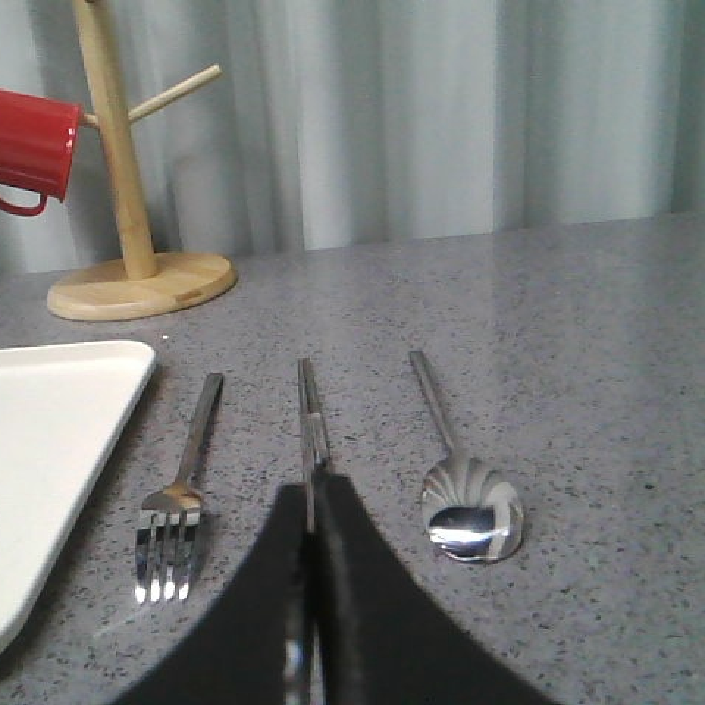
(1) Could the gripper sweep through the whole right half of the photo and hit the fork handle at (200, 419)?
Solution: No
(2) Passing an item from the spot of the fork handle at (200, 419) to the spot of the slim handle at (422, 367), which image direction does it move: left or right?
Solution: Right
(3) To bring the slim handle at (422, 367) within the gripper's grasp, should the gripper travel toward the camera image's right side?
Solution: Yes
